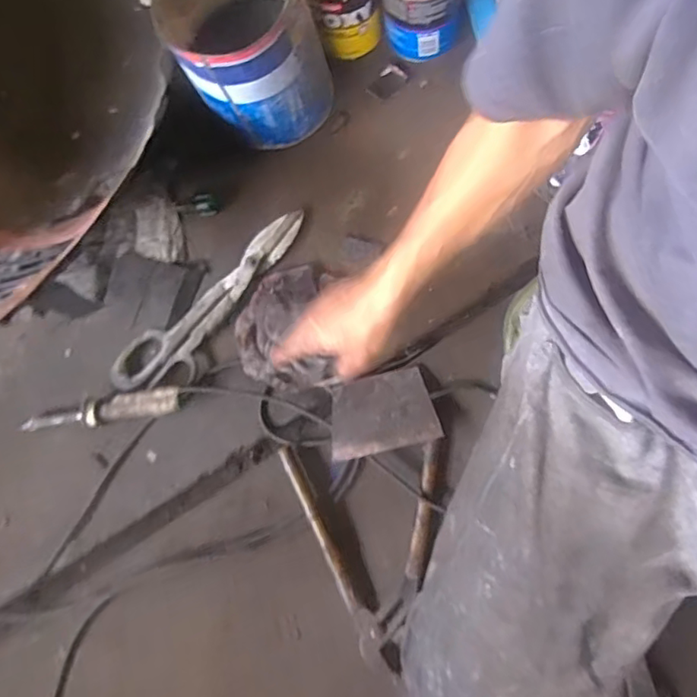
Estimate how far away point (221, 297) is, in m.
0.695
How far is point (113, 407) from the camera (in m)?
0.651
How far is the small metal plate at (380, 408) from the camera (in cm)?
65.8
